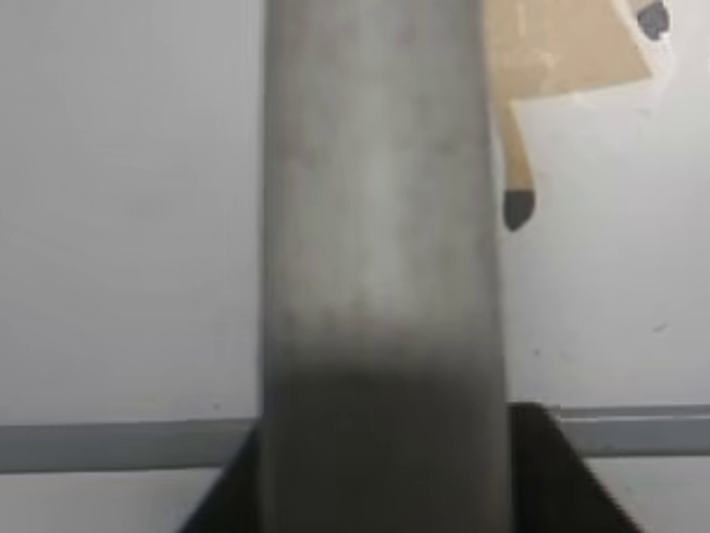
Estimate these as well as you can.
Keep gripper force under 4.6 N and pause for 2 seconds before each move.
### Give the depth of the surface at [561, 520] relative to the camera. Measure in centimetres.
The surface at [561, 520] sits about 9.4 cm away.

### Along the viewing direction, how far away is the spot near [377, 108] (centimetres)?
Roughly 8.5 cm.

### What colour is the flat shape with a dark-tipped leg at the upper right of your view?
Tan

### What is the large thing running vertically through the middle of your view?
A blurry, metal-looking bar

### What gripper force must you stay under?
4.6 N

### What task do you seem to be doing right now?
Can't tell from this view

